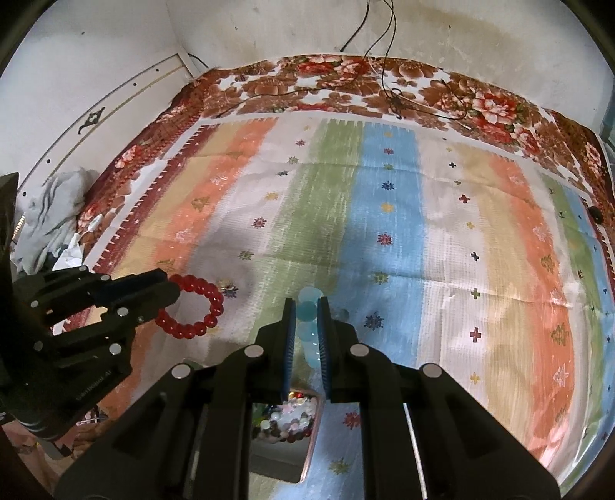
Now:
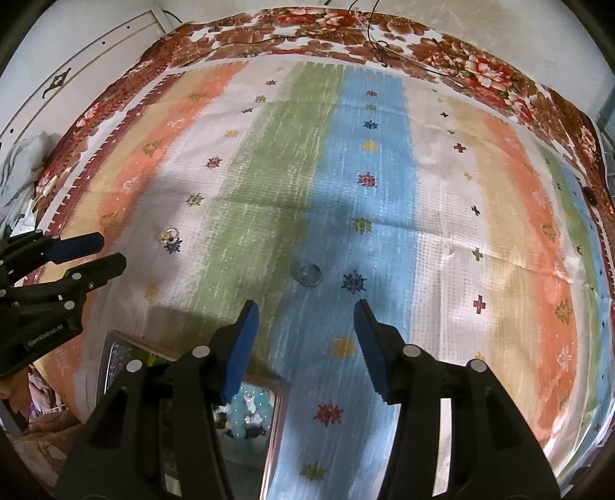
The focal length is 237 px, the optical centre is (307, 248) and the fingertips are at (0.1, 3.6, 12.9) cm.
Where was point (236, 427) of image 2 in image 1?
[284, 433]
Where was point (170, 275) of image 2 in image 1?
[228, 316]
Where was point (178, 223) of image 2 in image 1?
[232, 274]
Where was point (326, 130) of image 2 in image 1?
[351, 193]
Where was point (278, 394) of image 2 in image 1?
[318, 404]
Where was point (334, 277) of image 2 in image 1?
[359, 318]
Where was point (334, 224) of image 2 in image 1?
[358, 279]
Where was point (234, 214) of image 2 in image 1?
[280, 269]
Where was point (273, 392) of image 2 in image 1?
[314, 403]
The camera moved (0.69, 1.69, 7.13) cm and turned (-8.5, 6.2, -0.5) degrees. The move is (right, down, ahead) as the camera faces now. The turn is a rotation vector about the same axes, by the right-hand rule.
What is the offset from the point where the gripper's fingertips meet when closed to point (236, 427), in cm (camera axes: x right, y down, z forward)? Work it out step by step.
In image 1: (284, 433)
Lens distortion: too large to triangulate
Estimated depth ≈ 14.8 cm
Right of the camera ≈ -5.9 cm
Down from the camera ≈ 14.8 cm
Offset = (right, down, depth) − fingertips = (-5.9, 14.8, 14.8) − (0.1, 3.6, 12.9) = (-6.0, 11.2, 1.9) cm
Between the fingers? no
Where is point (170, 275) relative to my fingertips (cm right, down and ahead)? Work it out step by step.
In image 1: (228, 316)
Lens distortion: too large to triangulate
Estimated depth ≈ 21.1 cm
Right of the camera ≈ -14.0 cm
Down from the camera ≈ 2.7 cm
Offset = (right, down, depth) − fingertips = (-14.0, 2.7, 21.1) − (0.1, 3.6, 12.9) = (-14.1, -0.9, 8.2) cm
Between the fingers? no
